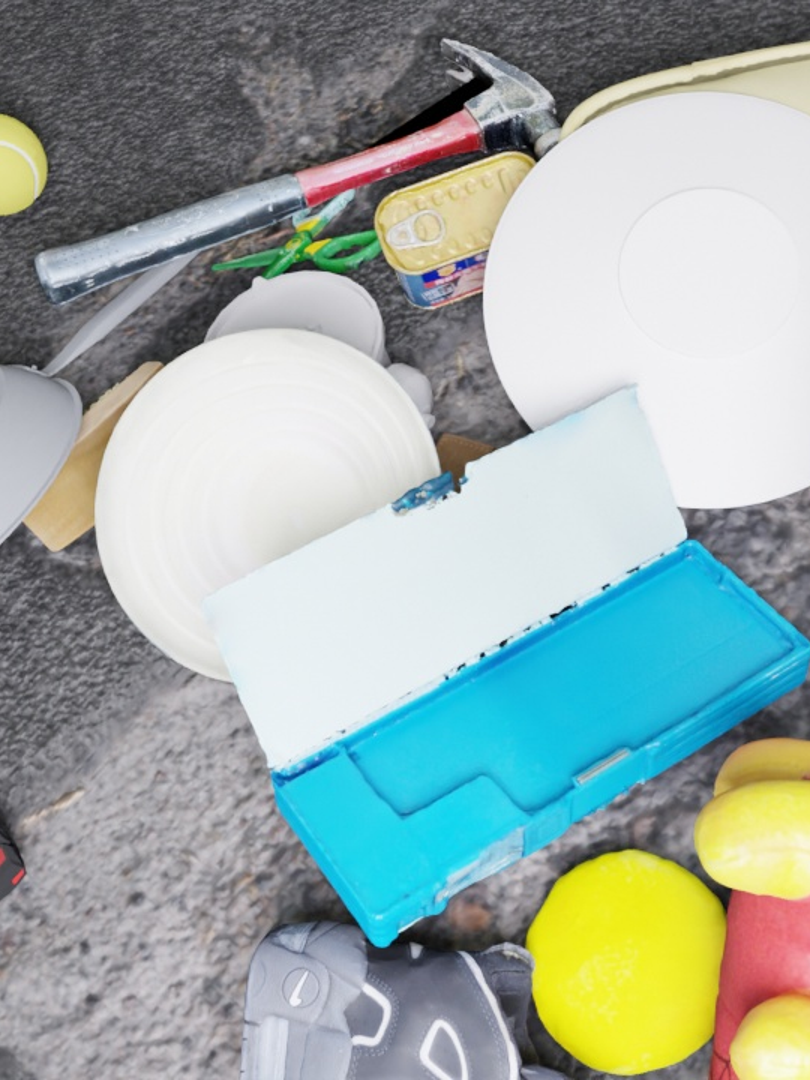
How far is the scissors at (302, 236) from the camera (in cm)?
85.1
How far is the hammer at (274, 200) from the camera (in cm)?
83.8
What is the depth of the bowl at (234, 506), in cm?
70.1
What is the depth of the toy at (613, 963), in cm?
59.8
